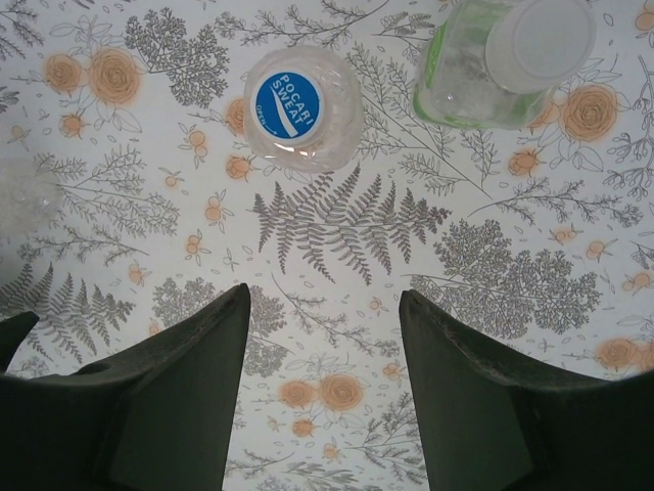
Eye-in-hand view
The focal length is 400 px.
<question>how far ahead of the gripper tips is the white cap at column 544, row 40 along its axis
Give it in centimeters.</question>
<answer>6.3</answer>
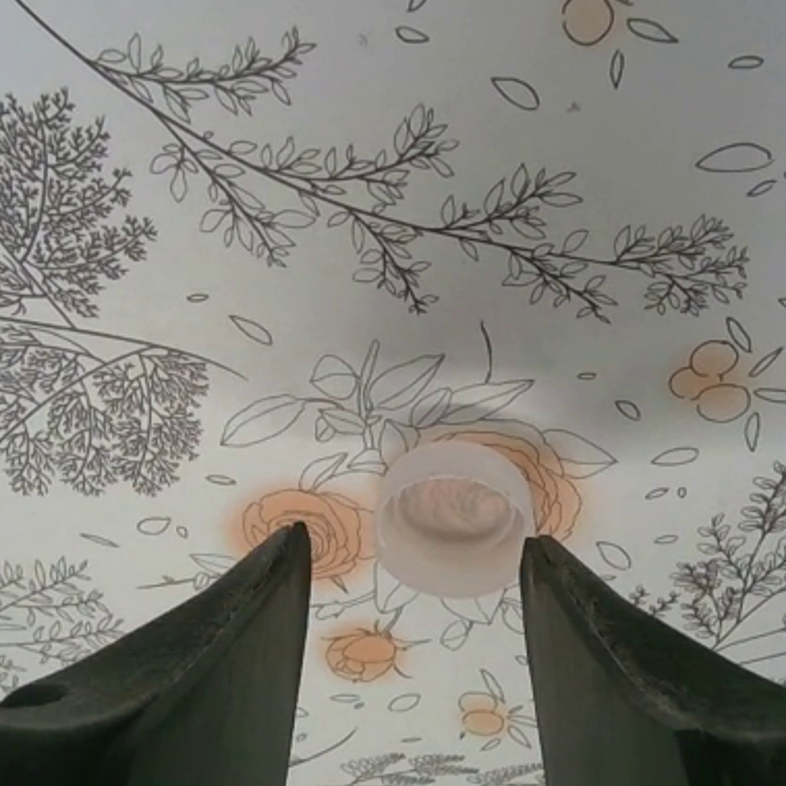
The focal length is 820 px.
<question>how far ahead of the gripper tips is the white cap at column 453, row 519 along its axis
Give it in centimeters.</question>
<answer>1.8</answer>
